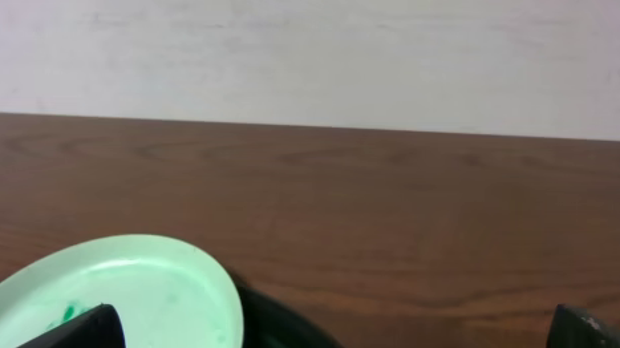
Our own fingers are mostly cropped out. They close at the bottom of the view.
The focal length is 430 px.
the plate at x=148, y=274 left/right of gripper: Left.
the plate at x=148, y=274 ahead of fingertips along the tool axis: 18.8 centimetres.
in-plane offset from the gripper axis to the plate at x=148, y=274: 13.4 centimetres to the left; 12.1 centimetres down.
